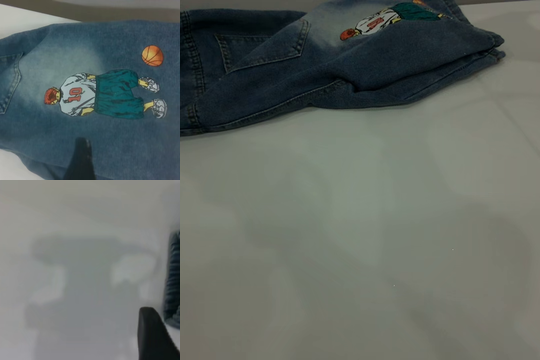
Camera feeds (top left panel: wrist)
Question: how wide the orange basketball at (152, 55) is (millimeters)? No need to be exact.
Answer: 25 millimetres

